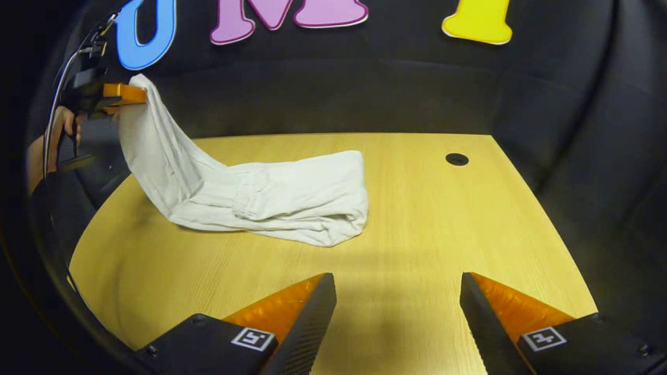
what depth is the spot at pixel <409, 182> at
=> Approximately 484 mm.
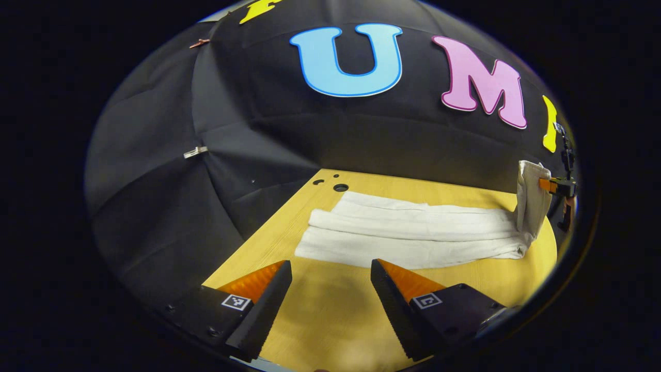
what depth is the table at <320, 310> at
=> Approximately 210 mm.
